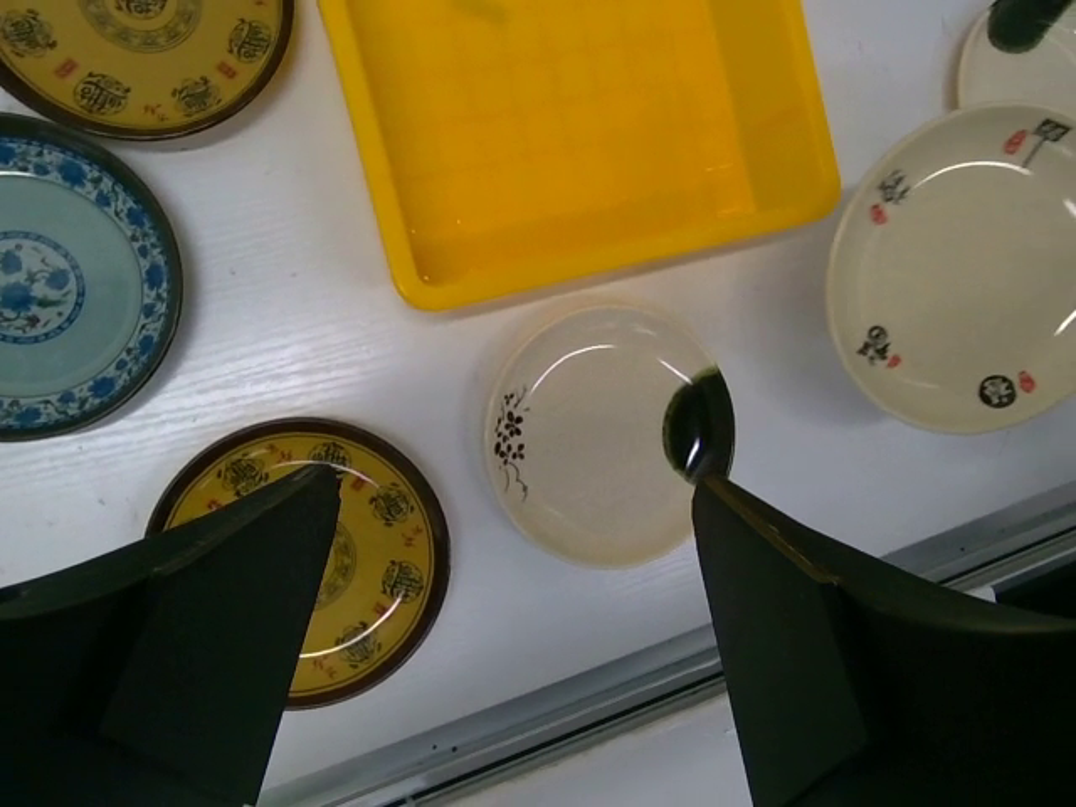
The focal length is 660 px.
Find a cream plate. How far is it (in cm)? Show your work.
Location: (950, 293)
Edges: (951, 115), (951, 431)
Size in pixels = 431 - 115 = 316 px
True size ≈ 14.7 cm
Distance = focal length · true size / size in pixels = 660 · 14.7 / 316 = 30.7 cm
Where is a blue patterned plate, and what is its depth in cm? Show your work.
Location: (91, 276)
Edges: (90, 145), (90, 422)
Size in pixels = 422 - 145 = 277 px
True size ≈ 13.4 cm
Distance = focal length · true size / size in pixels = 660 · 13.4 / 277 = 31.9 cm
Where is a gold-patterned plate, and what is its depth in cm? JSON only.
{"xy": [387, 572], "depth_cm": 36.3}
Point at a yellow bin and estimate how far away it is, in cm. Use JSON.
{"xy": [550, 142], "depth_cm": 38.0}
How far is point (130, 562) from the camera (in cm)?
8.9
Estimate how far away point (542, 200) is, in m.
0.380
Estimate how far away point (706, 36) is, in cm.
40.1
